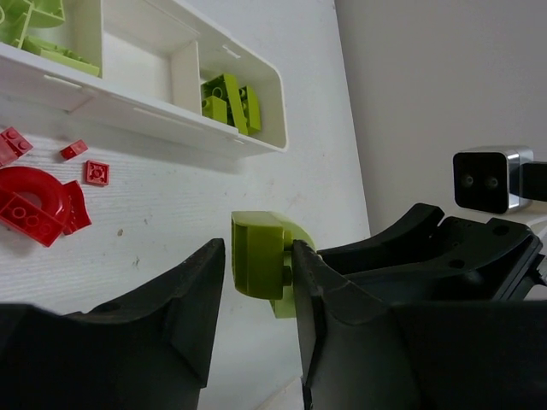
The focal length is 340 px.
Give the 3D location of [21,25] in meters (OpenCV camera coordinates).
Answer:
(-0.134, -0.097, 0.175)

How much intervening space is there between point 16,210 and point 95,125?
0.299ft

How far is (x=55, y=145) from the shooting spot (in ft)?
0.746

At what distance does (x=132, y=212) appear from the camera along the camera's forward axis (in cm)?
26.7

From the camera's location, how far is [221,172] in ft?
1.184

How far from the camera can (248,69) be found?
35.5cm

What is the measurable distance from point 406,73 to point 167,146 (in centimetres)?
59.5

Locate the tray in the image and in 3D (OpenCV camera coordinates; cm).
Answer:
(171, 115), at (-7.5, -6.8, 24.1)

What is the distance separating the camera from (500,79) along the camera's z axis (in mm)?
609

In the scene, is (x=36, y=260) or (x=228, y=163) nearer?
(x=36, y=260)

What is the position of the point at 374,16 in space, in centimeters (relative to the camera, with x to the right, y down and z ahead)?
(22.3, -43.2, 74.1)

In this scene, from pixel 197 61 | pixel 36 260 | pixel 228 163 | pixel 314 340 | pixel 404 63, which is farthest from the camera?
pixel 404 63

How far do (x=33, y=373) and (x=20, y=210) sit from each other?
0.195 meters

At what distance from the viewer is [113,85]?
0.199 m

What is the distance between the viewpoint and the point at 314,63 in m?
0.605

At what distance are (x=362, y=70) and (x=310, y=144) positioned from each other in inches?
13.05

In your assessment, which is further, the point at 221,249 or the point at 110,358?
the point at 221,249

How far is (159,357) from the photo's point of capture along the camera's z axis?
6.5 centimetres
